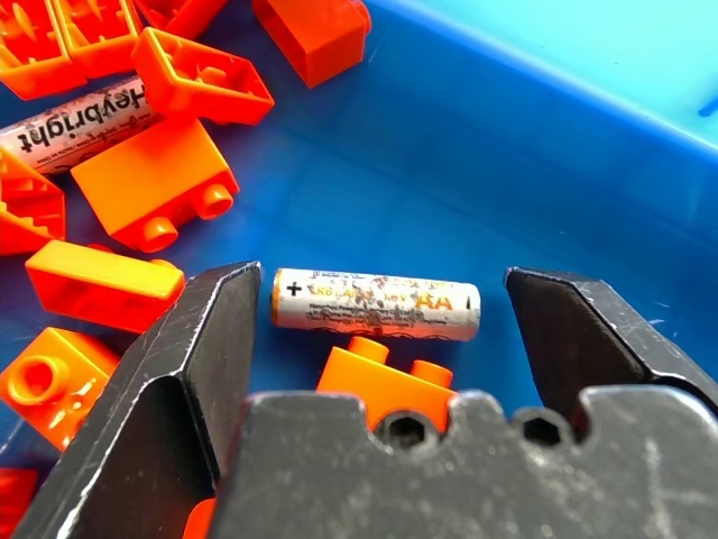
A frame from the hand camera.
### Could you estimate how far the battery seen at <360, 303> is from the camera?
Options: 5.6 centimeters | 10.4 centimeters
10.4 centimeters

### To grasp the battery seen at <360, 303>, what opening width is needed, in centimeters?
1.5 centimeters

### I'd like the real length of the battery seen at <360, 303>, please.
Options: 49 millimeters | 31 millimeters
49 millimeters

